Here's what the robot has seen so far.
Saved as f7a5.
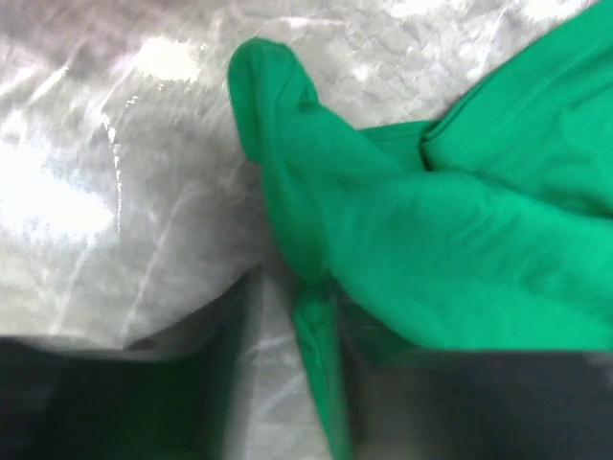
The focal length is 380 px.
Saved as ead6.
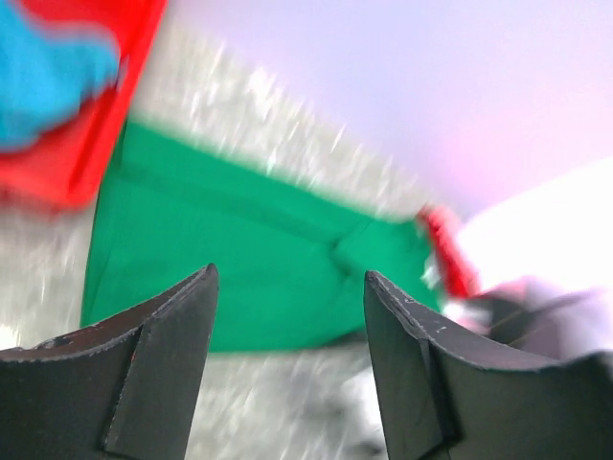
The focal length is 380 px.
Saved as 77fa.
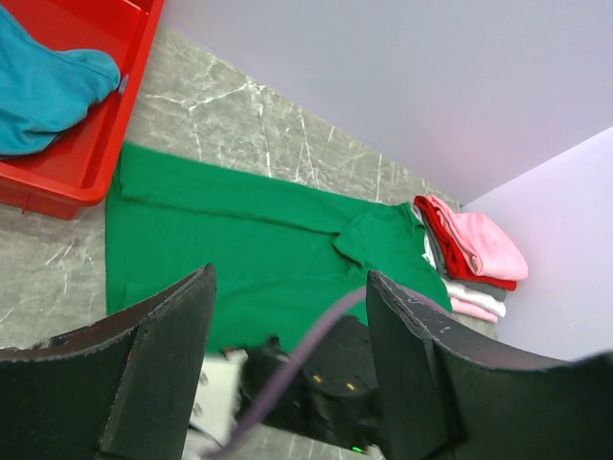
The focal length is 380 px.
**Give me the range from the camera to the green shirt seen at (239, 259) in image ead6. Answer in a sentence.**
I'd say 49.9 centimeters.

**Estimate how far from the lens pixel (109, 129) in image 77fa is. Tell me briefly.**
Roughly 41.6 centimeters.

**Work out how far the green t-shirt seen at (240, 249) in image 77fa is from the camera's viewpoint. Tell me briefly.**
Maybe 51.7 centimeters.

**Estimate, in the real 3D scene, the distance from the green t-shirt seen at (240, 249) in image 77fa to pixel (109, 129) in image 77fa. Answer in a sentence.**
The distance is about 21.5 centimeters.

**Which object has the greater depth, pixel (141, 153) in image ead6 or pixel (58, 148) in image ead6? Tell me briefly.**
Looks like pixel (141, 153) in image ead6.

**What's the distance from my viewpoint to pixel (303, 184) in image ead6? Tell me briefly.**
Around 65.2 centimeters.

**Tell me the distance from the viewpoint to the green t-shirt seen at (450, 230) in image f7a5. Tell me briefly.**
17.2 centimeters.

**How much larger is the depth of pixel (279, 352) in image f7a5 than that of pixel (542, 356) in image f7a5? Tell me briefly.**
About 14.0 centimeters.

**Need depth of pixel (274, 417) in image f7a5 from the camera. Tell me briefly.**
18.3 centimeters, roughly.

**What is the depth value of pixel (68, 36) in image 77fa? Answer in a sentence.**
It's 48.9 centimeters away.

